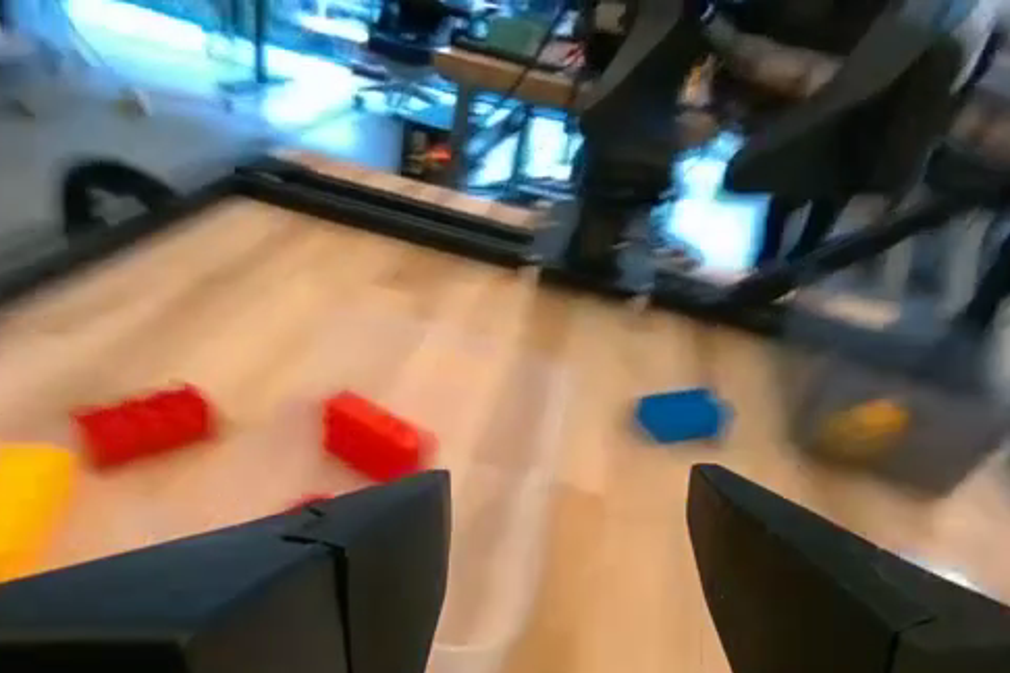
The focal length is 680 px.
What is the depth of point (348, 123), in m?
3.81
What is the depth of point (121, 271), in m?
0.51
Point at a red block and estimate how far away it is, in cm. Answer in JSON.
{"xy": [142, 426], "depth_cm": 35.1}
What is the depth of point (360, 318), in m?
0.53
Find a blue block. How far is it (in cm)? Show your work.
Position in the image: (682, 416)
Edges: (680, 390), (686, 440)
Apparent span = √((686 - 680)² + (440 - 390)²) = 50 px
True span ≈ 3.6 cm
Distance = focal length · true span / apparent span = 680 · 3.6 / 50 = 49.0 cm
